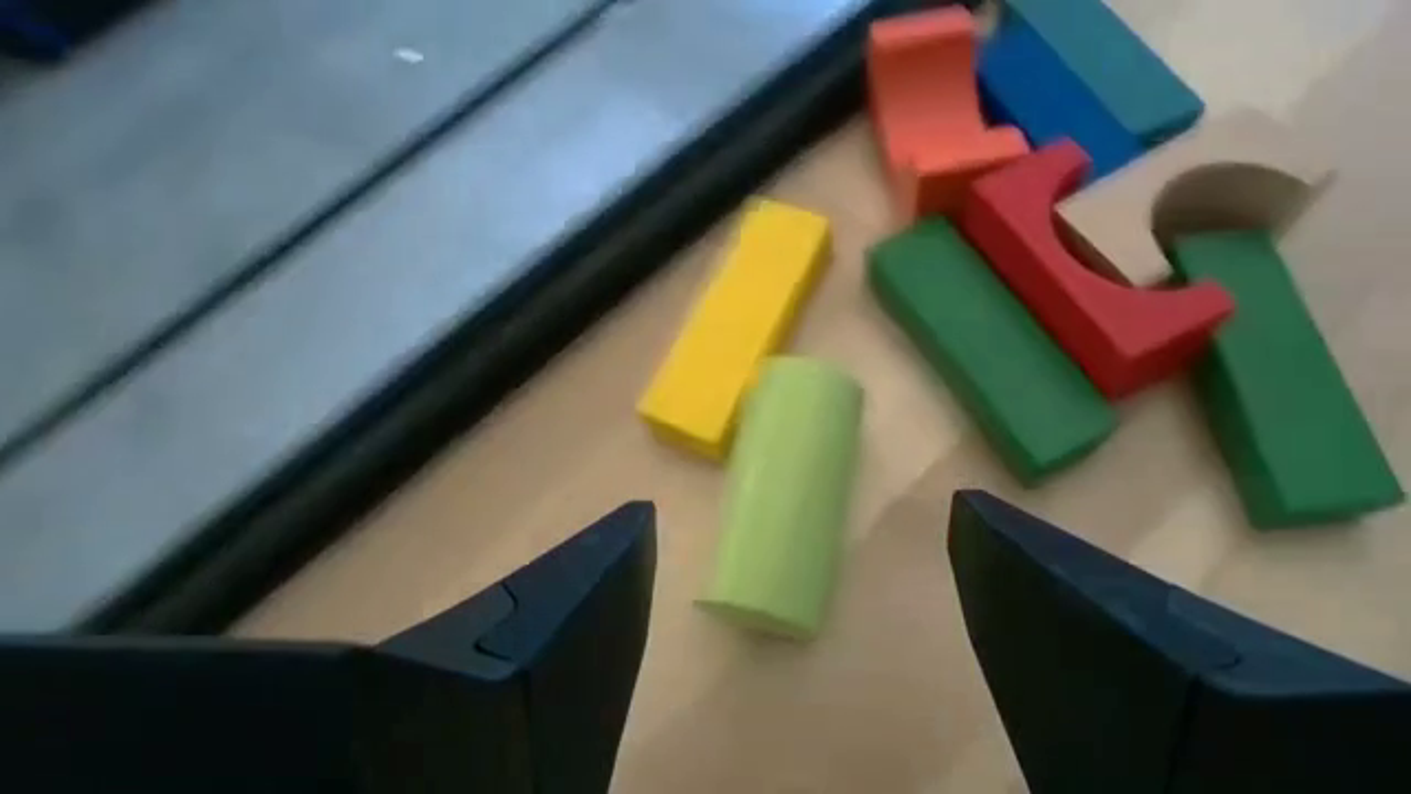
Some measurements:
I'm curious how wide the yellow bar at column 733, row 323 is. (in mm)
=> 27 millimetres
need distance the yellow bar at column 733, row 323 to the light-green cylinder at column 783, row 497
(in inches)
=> 2 inches
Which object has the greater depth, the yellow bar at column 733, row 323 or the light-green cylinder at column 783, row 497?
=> the yellow bar
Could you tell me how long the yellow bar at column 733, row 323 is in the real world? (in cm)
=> 8 centimetres
